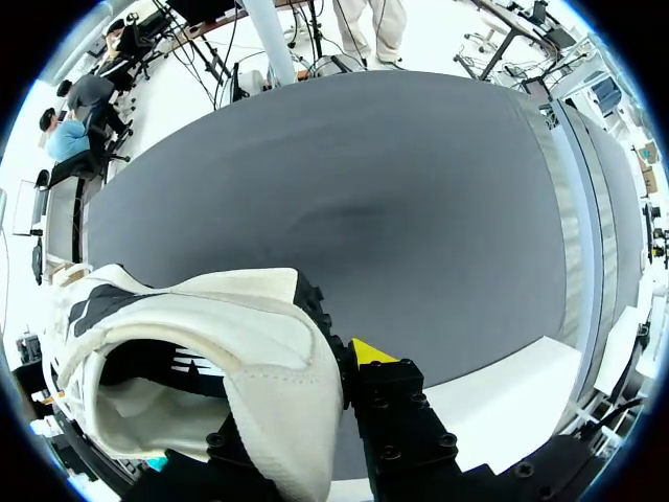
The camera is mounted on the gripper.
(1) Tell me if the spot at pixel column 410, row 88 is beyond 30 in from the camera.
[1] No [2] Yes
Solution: [1] No
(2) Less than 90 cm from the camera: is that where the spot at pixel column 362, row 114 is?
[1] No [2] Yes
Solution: [2] Yes
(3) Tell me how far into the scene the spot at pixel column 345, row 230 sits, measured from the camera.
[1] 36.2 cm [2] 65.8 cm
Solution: [1] 36.2 cm
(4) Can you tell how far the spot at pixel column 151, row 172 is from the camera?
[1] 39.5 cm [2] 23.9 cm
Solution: [1] 39.5 cm
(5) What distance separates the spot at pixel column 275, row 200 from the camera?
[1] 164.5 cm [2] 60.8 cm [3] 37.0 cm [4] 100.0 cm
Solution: [3] 37.0 cm
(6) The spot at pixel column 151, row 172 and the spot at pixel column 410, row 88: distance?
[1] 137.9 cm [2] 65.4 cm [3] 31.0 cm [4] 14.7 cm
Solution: [2] 65.4 cm
